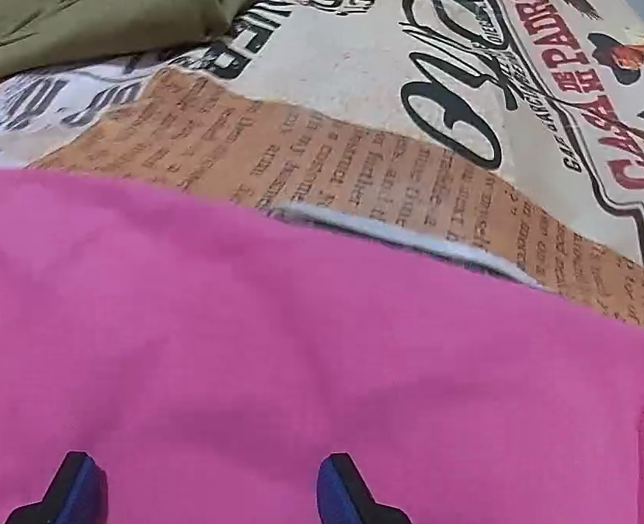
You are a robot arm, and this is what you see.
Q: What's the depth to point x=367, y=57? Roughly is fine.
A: approx. 26 centimeters
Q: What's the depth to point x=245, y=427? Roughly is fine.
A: approx. 11 centimeters
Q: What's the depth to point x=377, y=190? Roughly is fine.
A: approx. 21 centimeters
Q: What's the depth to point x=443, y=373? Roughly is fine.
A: approx. 13 centimeters
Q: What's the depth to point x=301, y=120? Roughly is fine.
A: approx. 23 centimeters
